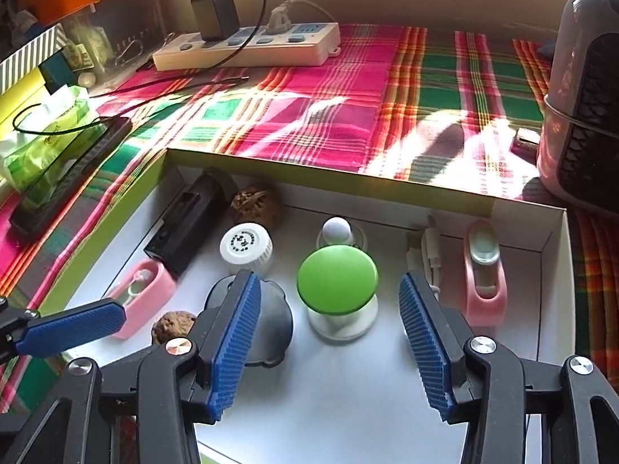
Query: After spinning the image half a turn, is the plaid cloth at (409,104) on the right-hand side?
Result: no
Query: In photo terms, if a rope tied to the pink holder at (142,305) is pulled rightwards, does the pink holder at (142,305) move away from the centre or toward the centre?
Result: toward the centre
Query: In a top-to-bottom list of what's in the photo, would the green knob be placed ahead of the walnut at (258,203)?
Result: no
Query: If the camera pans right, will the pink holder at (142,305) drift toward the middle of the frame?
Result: no
